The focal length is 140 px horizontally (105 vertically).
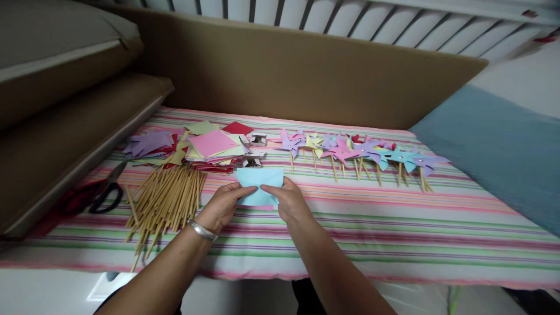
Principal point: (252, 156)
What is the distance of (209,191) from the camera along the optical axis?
338 mm

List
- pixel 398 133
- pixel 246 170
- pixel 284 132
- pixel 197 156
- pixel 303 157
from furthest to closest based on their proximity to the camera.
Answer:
pixel 398 133, pixel 284 132, pixel 303 157, pixel 197 156, pixel 246 170

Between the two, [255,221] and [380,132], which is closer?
[255,221]

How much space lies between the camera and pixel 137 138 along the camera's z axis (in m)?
0.421

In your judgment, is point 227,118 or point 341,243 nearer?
point 341,243

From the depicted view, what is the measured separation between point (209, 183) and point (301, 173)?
26.7 centimetres

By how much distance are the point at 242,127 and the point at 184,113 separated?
27.7 cm

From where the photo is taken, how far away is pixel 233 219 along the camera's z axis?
0.303 metres

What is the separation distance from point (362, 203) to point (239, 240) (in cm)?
32.9

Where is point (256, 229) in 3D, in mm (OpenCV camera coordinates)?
(9, 205, 290)

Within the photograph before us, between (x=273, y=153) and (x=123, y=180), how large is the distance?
42.1 centimetres

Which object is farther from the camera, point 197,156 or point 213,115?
point 213,115

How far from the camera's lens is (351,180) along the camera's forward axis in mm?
415

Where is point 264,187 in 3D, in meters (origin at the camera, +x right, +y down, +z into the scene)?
(0.025, 0.083, 0.275)

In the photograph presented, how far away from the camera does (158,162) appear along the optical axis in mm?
381

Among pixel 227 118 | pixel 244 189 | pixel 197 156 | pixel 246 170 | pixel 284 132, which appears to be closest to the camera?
pixel 244 189

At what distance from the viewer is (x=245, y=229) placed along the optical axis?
290 millimetres

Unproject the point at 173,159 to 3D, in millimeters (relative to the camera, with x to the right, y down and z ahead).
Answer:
(-225, 11, 392)

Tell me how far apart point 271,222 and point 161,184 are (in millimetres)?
286

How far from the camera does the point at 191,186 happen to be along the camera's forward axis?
0.338m

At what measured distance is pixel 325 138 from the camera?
470mm

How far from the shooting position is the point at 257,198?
28.2cm

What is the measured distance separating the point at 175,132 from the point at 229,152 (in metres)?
0.264
